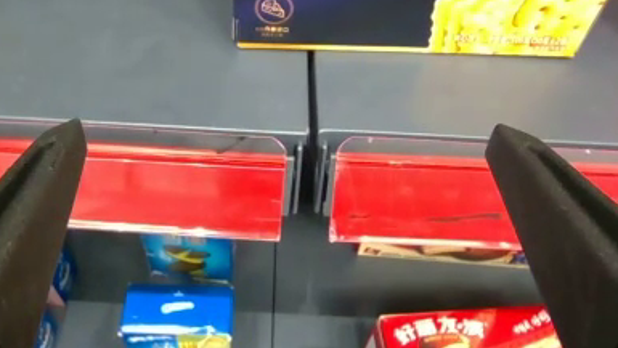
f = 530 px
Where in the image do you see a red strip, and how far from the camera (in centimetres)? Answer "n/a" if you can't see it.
(175, 180), 21.2 centimetres
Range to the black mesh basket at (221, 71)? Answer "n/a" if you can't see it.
n/a
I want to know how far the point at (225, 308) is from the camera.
45.8 centimetres
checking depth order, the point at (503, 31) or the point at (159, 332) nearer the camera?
the point at (503, 31)
